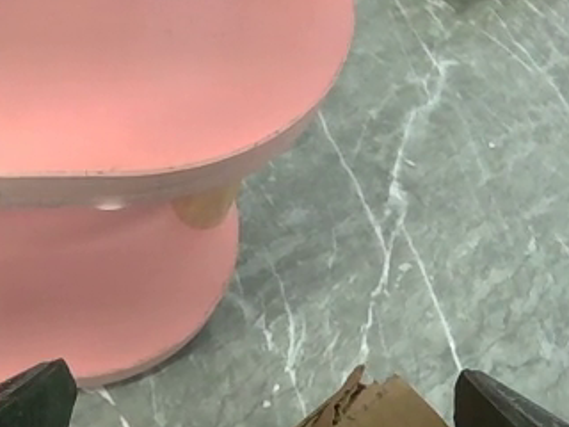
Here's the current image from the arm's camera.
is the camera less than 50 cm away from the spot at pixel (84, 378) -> Yes
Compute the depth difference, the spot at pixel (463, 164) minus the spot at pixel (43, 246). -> 16.2 cm
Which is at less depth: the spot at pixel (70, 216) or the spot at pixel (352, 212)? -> The spot at pixel (70, 216)
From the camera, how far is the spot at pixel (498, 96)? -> 55.4 cm
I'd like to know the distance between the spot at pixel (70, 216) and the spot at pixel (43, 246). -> 2.2 cm
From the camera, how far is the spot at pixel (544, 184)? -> 51.9 cm
